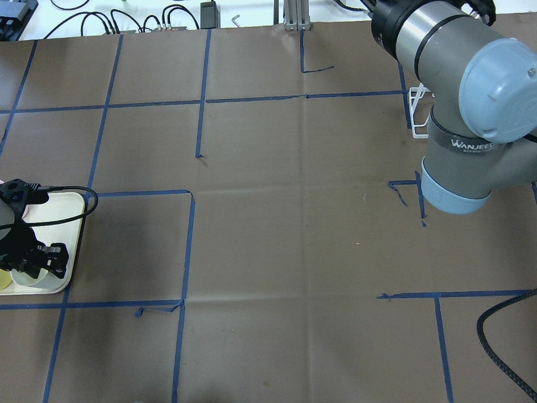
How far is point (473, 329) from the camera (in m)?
0.750
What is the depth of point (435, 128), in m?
0.403
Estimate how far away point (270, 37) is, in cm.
106.4
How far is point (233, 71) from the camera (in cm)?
103.3
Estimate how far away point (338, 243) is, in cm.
82.7
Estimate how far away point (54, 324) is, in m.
0.796
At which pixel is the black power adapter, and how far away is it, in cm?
(210, 16), 120.0 cm
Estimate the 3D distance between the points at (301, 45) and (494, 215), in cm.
61.7
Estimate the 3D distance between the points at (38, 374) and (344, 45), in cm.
97.6
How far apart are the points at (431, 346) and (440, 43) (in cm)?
56.8
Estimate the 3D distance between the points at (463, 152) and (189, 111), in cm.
74.2
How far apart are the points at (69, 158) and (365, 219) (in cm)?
69.3
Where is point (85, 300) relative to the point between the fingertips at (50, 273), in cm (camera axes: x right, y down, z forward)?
4.3, 6.2, 4.2
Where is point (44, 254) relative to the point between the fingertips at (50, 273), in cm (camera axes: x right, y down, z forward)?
3.4, -4.6, -7.5
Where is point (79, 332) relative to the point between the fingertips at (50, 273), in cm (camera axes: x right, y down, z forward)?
4.5, 11.8, 1.7
